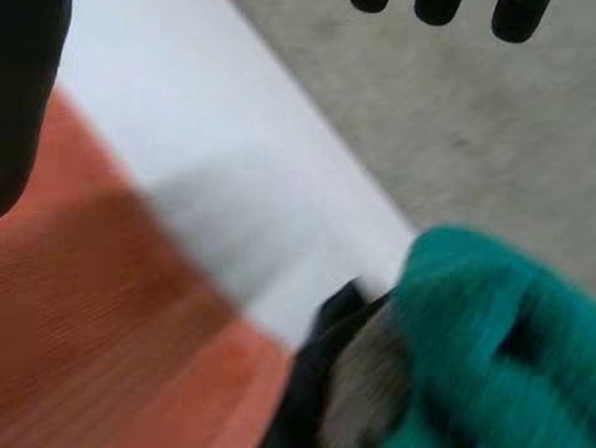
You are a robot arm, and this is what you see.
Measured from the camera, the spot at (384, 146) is sixty centimetres away.
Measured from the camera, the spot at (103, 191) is twenty-seven centimetres away.
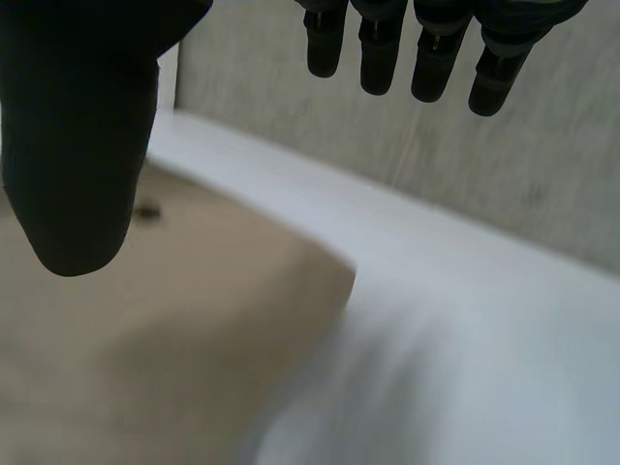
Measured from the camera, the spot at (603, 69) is forty-eight centimetres away.
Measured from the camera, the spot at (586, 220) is fifty-three centimetres away.
